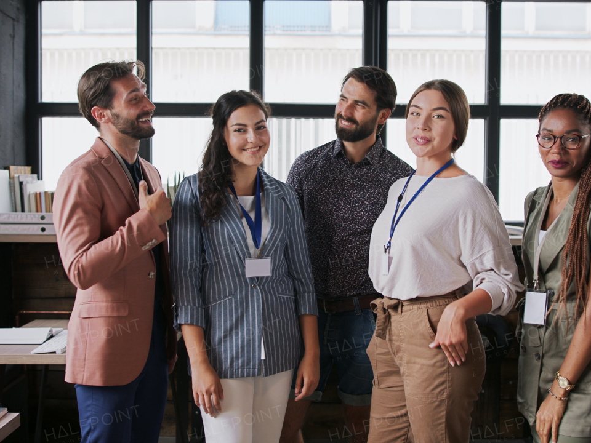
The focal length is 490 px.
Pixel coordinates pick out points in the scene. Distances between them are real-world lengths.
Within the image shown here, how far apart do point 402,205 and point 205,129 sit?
2.18 meters

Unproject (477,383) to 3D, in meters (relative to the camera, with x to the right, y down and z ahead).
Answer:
(0.53, 0.48, 1.42)

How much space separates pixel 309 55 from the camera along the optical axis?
11.3ft

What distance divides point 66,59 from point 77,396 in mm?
2653

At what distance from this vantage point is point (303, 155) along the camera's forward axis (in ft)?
7.01

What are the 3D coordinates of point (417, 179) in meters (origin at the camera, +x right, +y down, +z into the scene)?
(0.40, -0.14, 1.59)

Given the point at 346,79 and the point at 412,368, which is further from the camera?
the point at 346,79

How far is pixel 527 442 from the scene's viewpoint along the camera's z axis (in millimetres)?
2766

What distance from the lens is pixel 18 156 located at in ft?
10.9

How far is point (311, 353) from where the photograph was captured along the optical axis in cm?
168

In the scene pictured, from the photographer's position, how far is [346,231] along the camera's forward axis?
194cm

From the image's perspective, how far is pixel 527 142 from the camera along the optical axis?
3.41 metres

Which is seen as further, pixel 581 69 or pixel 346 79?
pixel 581 69

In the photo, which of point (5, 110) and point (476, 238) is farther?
point (5, 110)

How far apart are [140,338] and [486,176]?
265 cm

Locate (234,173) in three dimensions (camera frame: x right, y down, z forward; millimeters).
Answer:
(-204, -162, 1696)

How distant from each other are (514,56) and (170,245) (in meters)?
2.89

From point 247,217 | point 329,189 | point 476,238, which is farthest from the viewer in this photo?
point 329,189

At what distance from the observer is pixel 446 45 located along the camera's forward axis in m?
3.42

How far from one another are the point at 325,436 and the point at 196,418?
0.77 meters

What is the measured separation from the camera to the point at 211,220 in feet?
5.25

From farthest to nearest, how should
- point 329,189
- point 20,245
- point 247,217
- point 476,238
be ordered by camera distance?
1. point 20,245
2. point 329,189
3. point 247,217
4. point 476,238

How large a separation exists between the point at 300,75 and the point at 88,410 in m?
2.53
